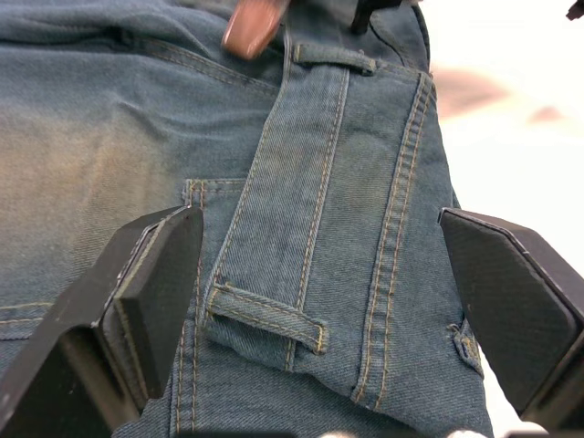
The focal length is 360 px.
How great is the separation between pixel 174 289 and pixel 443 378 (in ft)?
0.41

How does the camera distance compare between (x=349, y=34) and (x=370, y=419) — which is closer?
(x=370, y=419)

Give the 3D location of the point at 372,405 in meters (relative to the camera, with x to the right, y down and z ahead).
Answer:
(0.032, 0.074, 0.142)

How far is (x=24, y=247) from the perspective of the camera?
180 mm

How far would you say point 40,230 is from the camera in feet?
0.61

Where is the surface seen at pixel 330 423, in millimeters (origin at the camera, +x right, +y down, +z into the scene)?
(16, 84, 145)

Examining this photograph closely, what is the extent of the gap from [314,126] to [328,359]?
12.9 cm

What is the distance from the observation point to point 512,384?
72mm

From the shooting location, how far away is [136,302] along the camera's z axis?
0.06 meters

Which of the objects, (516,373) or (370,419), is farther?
(370,419)

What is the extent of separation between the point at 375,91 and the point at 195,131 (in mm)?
117

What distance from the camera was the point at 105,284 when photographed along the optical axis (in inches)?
2.47

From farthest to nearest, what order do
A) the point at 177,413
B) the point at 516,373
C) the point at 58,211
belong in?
the point at 58,211 > the point at 177,413 > the point at 516,373

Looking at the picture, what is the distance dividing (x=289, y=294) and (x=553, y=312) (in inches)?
4.45

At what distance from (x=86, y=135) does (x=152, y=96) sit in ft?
0.16

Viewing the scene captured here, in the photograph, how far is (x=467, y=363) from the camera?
0.15m

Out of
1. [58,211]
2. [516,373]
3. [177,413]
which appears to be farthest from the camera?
[58,211]

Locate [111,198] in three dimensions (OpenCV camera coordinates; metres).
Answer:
(-0.101, -0.011, 0.201)

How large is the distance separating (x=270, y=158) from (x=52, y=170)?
0.13 meters

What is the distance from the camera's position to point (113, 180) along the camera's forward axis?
0.21 m

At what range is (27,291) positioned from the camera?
0.17m

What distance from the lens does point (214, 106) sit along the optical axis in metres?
0.24

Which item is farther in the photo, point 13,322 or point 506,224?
point 13,322
